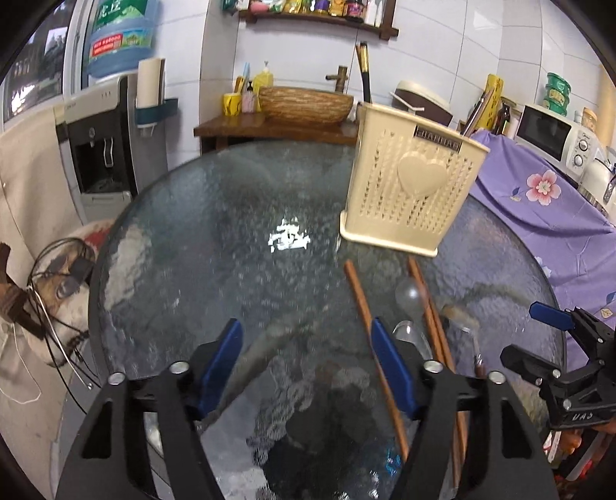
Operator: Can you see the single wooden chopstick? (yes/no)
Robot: Yes
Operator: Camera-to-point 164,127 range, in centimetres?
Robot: About 72.3 cm
